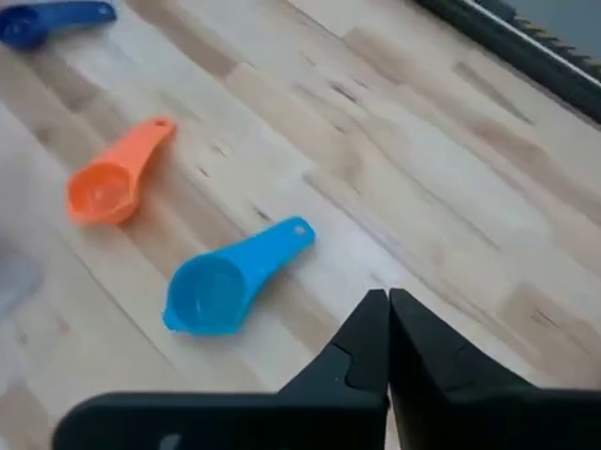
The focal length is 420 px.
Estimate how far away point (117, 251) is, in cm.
38.9
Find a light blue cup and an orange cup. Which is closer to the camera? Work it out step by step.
Light blue cup: pixel (229, 280), depth ≈ 33.9 cm
Orange cup: pixel (116, 178), depth ≈ 39.3 cm
Compare the depths: 33.9 < 39.3
Closer to the camera: light blue cup
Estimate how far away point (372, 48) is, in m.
0.463
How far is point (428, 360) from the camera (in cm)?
6.9
